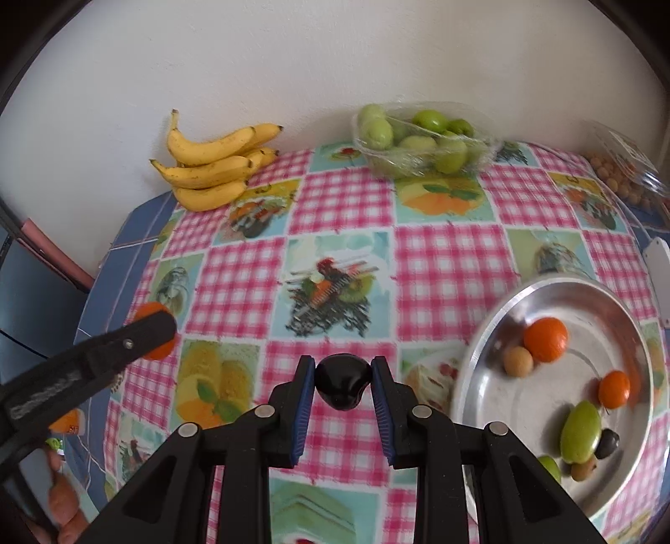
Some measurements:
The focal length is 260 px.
- Depth-wise, which is further back, pixel column 446, row 386 or pixel column 290, row 111?
= pixel column 290, row 111
- How far away from the viewer does pixel column 354, row 478 sit, in inches? Number only.
= 7
- Q: distance between pixel column 444, row 332 and pixel column 290, row 111, in inches? Number only.
= 15
- Could you estimate how far pixel column 173, row 302 is from the camera, in inches? Number only.
= 12
- Could you estimate how far pixel column 206, row 347 is from the camera, in inches? Number only.
= 10
- Which is nearest the camera out of pixel column 459, row 246 and pixel column 444, row 332?
= pixel column 444, row 332
